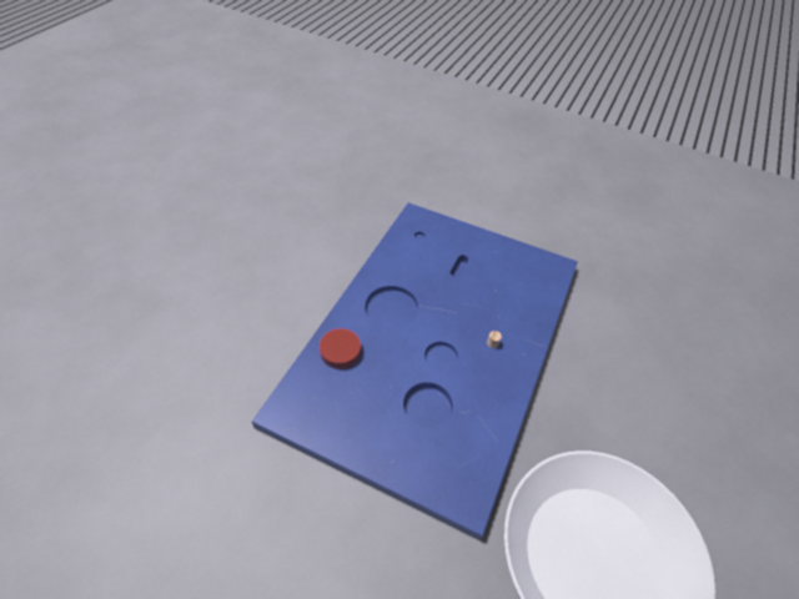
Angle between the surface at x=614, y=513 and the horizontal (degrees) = 0
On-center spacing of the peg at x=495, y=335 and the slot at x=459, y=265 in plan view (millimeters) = 69
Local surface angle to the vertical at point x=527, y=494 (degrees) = 40
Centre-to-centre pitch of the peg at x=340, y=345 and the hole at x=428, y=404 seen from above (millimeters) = 64
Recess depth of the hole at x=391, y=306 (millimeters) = 5
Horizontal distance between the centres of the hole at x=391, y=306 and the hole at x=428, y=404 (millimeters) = 76
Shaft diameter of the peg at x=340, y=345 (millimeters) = 25
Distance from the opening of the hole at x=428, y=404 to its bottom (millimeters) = 7
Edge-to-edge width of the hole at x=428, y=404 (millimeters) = 29
